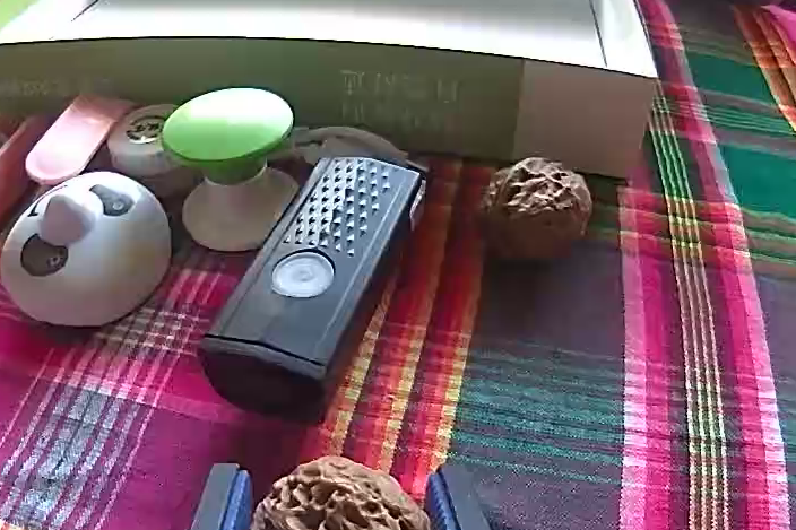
If a banner gradually covered the image from the top down, which of the white round gadget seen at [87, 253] or the remote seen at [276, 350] would be hidden first?
Answer: the white round gadget
For someone opposite the camera, to bring the remote closer to the white round gadget, should I say move it to your left or right?
Answer: right
Moving rightward in the image from the remote, is the gripper heading away from or toward the white round gadget?
Answer: away from
